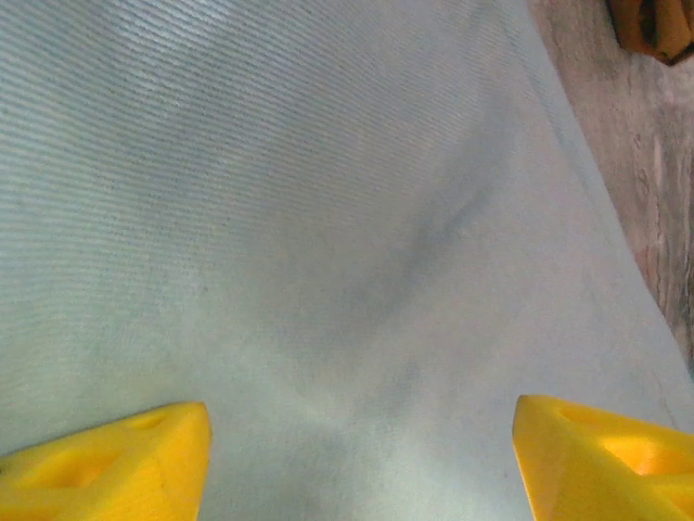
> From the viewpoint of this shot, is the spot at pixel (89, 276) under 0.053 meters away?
No.
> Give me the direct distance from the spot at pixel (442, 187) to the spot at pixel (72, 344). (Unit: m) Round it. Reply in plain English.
Close to 0.12 meters.
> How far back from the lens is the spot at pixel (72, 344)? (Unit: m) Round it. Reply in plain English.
That's 0.09 meters.
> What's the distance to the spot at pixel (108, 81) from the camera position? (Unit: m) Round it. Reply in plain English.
It's about 0.09 meters away.
